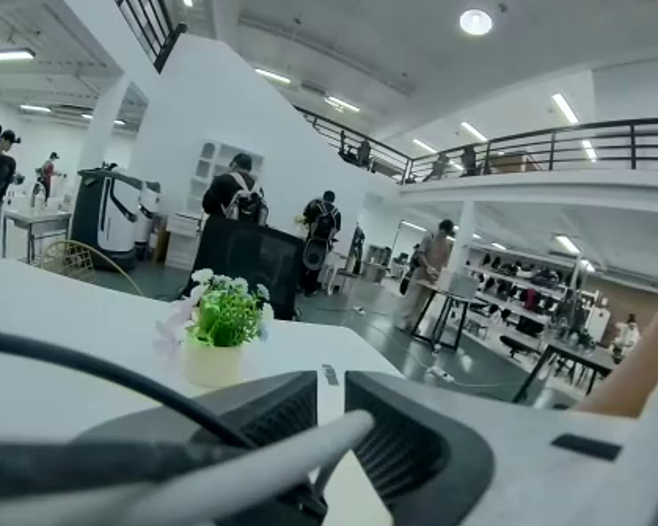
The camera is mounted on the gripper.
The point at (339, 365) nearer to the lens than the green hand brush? I don't see the green hand brush anywhere in the frame.
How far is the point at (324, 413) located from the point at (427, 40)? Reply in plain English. As the crow flies, the point at (324, 413) to the point at (427, 40) is 6.50 metres.
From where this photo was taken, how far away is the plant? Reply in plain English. The plant appears at a camera distance of 0.36 metres.
